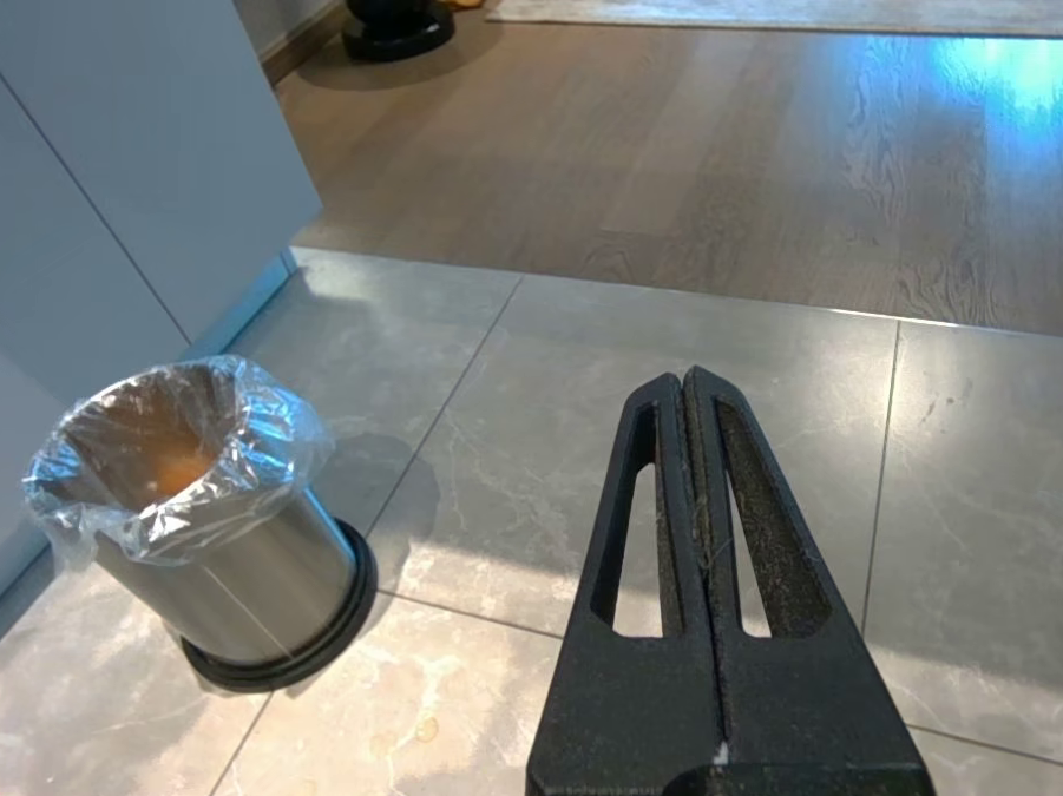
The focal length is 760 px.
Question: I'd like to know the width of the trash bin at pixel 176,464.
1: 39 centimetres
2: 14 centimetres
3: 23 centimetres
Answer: 3

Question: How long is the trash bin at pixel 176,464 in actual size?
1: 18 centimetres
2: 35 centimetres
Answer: 2

